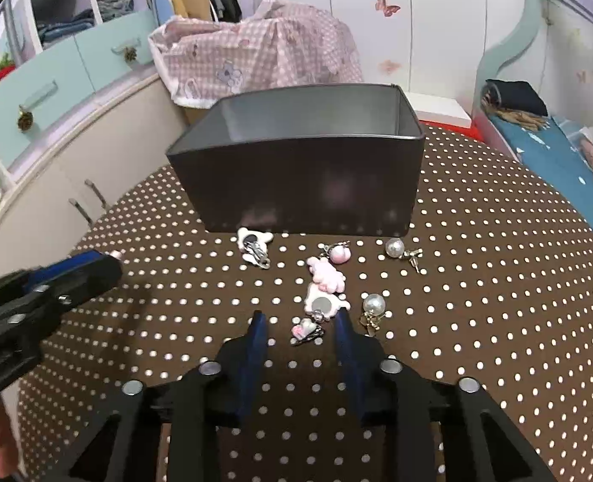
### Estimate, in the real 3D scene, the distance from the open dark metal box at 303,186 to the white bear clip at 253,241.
Approx. 4.9 centimetres.

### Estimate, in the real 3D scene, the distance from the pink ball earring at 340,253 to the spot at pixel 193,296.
Approx. 9.2 centimetres.

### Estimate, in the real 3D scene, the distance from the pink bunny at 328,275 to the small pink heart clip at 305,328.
Approx. 3.1 centimetres.

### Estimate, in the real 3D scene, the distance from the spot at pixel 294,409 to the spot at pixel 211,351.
Approx. 5.4 centimetres.

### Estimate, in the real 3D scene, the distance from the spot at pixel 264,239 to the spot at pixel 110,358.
Approx. 13.3 centimetres.

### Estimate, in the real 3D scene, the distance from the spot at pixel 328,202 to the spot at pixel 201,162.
Approx. 7.6 centimetres.

